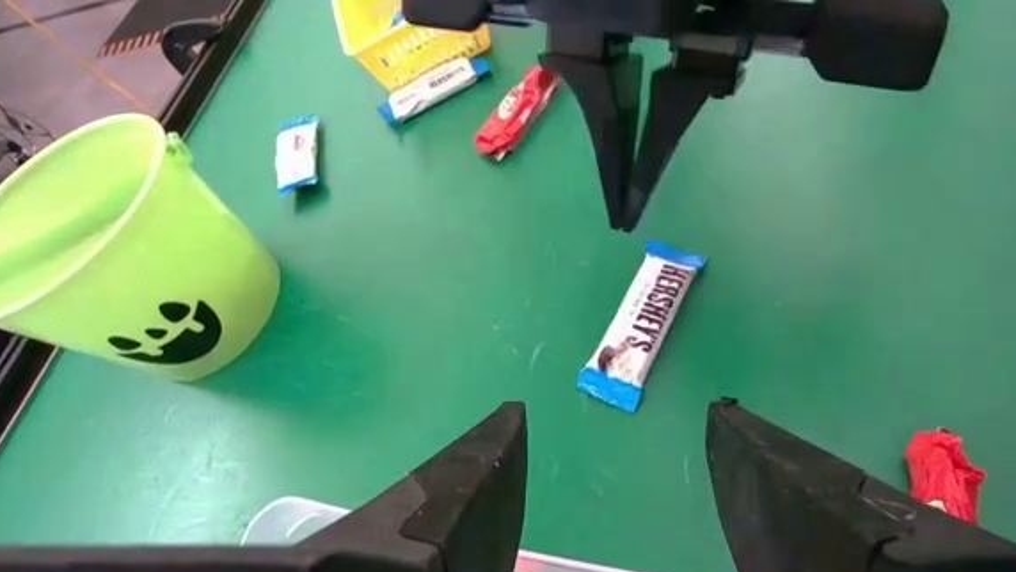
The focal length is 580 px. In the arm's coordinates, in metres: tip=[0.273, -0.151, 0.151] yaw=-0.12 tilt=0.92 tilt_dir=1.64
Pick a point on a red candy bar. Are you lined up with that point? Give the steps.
Red candy bar: pixel (523, 103)
Spot straight below the gripper: (685, 563)
Offset right in the image ≈ -0.079 m
Offset up in the image ≈ 0.301 m
Image right, in the arm's axes = (cos(yaw), sin(yaw)) = (cos(-0.12), sin(-0.12)) = (0.993, -0.120)
Image up, in the arm's axes = (-sin(yaw), cos(yaw)) = (0.120, 0.993)
Move = offset right × image right + offset up × image up = -0.079 × (0.993, -0.120) + 0.301 × (0.120, 0.993) = (-0.042, 0.308) m
New position = tip + move = (0.273, -0.151) + (-0.042, 0.308) = (0.231, 0.157) m
Length of the move = √((-0.042)² + 0.308²) = 0.311 m
Lined up (within 0.02 m)? 0.311 ≥ 0.02, so no
